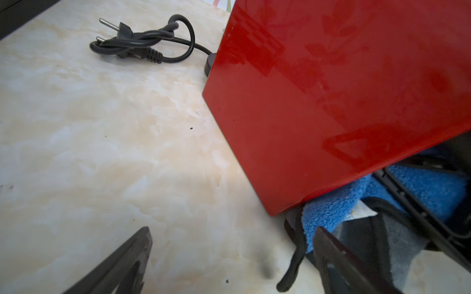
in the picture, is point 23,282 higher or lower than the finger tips lower
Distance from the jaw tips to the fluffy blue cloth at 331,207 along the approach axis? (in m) 0.027 m
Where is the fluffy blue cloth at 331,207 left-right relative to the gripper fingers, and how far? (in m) right by 0.073 m
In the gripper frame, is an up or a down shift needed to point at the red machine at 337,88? up
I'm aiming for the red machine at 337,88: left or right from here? right
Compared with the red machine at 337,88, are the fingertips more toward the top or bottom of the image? bottom
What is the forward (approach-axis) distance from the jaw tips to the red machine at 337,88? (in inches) 1.8 in
